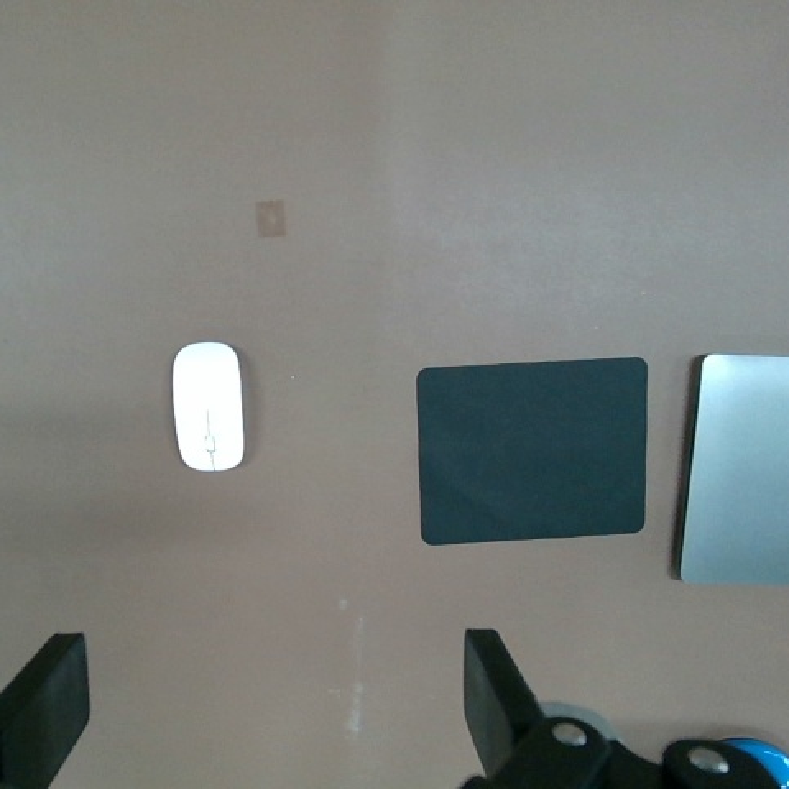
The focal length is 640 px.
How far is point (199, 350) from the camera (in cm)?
54.6
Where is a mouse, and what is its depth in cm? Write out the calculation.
Pixel: (206, 370)
Opposite edges: (204, 342), (211, 470)
Span in the image = √((211 - 204)² + (470 - 342)²) = 128 px
Actual span ≈ 11.3 cm
Depth = focal length × actual span / span in the image = 640 × 11.3 / 128 = 56.5 cm
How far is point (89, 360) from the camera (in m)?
0.551
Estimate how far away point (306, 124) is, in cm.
52.4
